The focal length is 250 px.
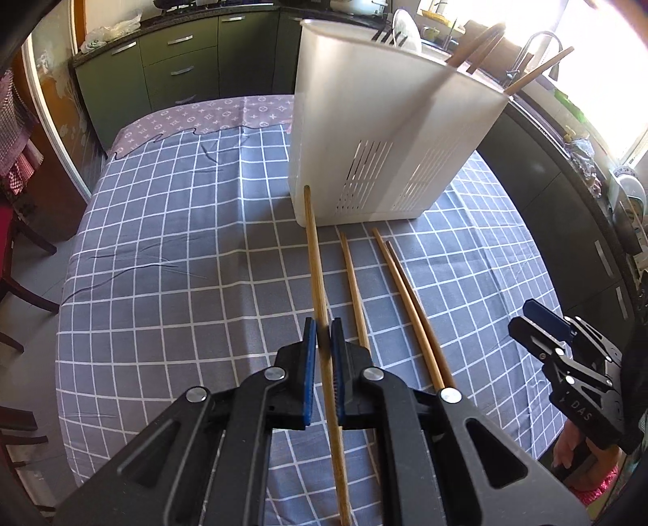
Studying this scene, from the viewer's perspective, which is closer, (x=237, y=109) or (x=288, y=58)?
(x=237, y=109)

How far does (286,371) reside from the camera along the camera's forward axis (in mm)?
80

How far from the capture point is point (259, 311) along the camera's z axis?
0.576 ft

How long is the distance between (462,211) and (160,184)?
0.34 meters

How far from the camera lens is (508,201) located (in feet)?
1.01

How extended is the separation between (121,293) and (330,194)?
191 mm

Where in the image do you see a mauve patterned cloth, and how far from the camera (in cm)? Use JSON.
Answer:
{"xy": [227, 117], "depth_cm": 28.0}

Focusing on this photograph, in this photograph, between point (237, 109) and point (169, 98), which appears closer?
point (237, 109)

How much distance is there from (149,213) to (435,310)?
0.28 metres

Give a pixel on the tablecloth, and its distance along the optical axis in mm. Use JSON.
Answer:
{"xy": [170, 251], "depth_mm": 183}

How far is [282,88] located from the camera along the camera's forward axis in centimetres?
140.7

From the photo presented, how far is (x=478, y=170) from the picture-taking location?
329mm

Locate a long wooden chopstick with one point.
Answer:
[320, 291]

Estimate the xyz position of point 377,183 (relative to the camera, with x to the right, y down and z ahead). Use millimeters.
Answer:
(41, -61, 176)

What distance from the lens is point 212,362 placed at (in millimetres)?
152

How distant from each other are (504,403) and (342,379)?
214 millimetres

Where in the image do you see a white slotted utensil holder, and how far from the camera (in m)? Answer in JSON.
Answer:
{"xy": [389, 134], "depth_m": 0.131}

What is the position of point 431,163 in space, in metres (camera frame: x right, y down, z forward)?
(0.082, -0.076, 0.163)

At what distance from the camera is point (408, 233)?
0.23m

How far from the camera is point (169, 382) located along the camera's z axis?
0.14 metres

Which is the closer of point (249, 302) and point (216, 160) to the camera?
point (249, 302)
